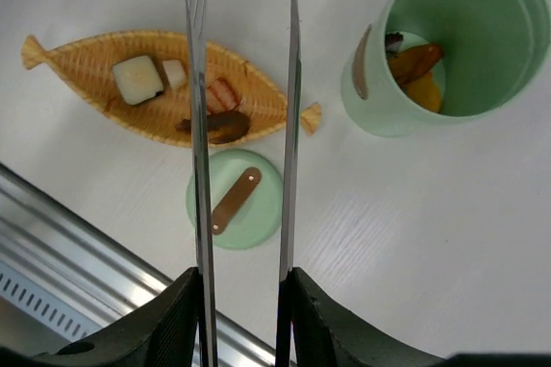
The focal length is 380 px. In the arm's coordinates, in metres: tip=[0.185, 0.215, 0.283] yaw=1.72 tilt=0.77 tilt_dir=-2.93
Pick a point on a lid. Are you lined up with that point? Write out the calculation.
Lid: at (235, 200)
Going straight down, the gripper lands at: (259, 213)
Offset right in the picture ≈ -0.024 m
Offset up in the picture ≈ 0.014 m
Picture right, in the arm's axes = (cos(yaw), sin(yaw)) = (cos(1.72), sin(1.72)) = (-0.149, 0.989)
Picture up, in the arm's axes = (-sin(yaw), cos(yaw)) = (-0.989, -0.149)
Move = offset right * picture right + offset up * picture up = -0.024 * (-0.149, 0.989) + 0.014 * (-0.989, -0.149) = (-0.010, -0.026) m
Goal = tip + move = (0.185, 0.215) + (-0.010, -0.026) = (0.175, 0.189) m
Length of the move = sqrt((-0.010)^2 + (-0.026)^2) = 0.028 m
Lined up (within 0.02 m)? 0.028 >= 0.02, so no
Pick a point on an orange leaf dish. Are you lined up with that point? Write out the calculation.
Orange leaf dish: at (71, 58)
Going straight down, the gripper lands at: (259, 213)
Offset right in the picture ≈ -0.185 m
Offset up in the picture ≈ 0.152 m
Picture right, in the arm's axes = (cos(yaw), sin(yaw)) = (cos(1.72), sin(1.72)) = (-0.149, 0.989)
Picture up, in the arm's axes = (-sin(yaw), cos(yaw)) = (-0.989, -0.149)
Move = offset right * picture right + offset up * picture up = -0.185 * (-0.149, 0.989) + 0.152 * (-0.989, -0.149) = (-0.123, -0.206) m
Goal = tip + move = (0.185, 0.215) + (-0.123, -0.206) = (0.062, 0.009) m
Length of the move = sqrt((-0.123)^2 + (-0.206)^2) = 0.240 m
Lined up (within 0.02 m)? 0.240 >= 0.02, so no
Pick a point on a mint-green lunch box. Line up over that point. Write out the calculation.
Mint-green lunch box: at (455, 63)
Going straight down, the gripper lands at: (259, 213)
Offset right in the picture ≈ 0.182 m
Offset up in the picture ≈ 0.146 m
Picture right, in the arm's axes = (cos(yaw), sin(yaw)) = (cos(1.72), sin(1.72)) = (-0.149, 0.989)
Picture up, in the arm's axes = (-sin(yaw), cos(yaw)) = (-0.989, -0.149)
Move = offset right * picture right + offset up * picture up = 0.182 * (-0.149, 0.989) + 0.146 * (-0.989, -0.149) = (-0.172, 0.158) m
Goal = tip + move = (0.185, 0.215) + (-0.172, 0.158) = (0.013, 0.373) m
Length of the move = sqrt((-0.172)^2 + 0.158^2) = 0.234 m
Lined up already (within 0.02 m)? 0.234 >= 0.02, so no
